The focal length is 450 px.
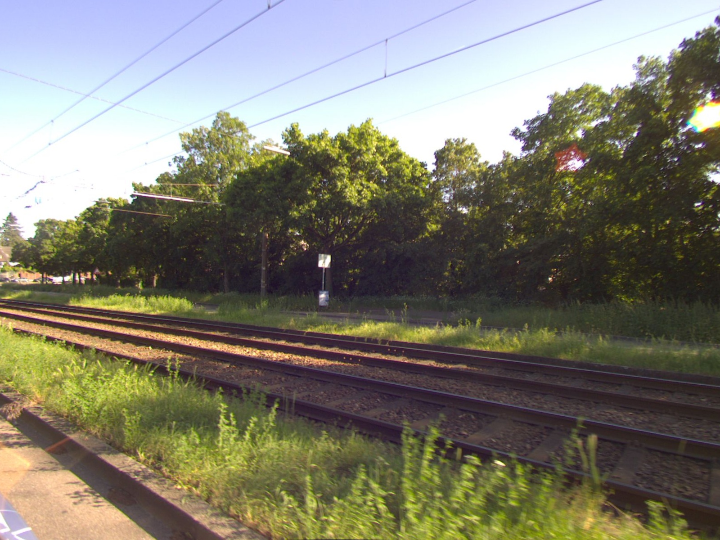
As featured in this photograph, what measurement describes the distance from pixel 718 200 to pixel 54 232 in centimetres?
8740

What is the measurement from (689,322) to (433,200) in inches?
707

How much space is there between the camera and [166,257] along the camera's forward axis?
145ft

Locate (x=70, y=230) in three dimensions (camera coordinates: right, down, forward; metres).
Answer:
(-43.88, -5.78, 66.24)

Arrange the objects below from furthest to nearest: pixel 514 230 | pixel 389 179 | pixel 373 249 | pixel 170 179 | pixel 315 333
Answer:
pixel 170 179 > pixel 373 249 > pixel 389 179 > pixel 514 230 > pixel 315 333

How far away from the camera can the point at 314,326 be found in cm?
1339

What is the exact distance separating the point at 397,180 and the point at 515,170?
269 inches

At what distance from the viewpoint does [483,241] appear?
88.2 feet

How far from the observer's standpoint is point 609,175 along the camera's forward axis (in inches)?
958

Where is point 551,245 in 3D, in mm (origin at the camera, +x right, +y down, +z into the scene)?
(10142, -1260, 24294)

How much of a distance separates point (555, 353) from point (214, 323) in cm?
1119

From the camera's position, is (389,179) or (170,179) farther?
(170,179)

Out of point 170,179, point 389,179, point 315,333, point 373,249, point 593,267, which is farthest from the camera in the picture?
point 170,179

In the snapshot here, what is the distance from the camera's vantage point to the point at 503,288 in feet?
83.8

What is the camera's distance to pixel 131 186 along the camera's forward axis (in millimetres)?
47390

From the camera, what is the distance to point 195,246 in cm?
4294

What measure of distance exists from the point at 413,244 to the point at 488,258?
5.57 meters

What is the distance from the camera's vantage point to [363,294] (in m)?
32.1

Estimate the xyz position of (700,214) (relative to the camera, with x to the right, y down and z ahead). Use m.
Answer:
(13.51, -2.14, 18.43)

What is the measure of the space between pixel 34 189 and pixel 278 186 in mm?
13561

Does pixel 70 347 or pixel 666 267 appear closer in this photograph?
pixel 70 347

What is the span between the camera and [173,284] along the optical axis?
156 feet
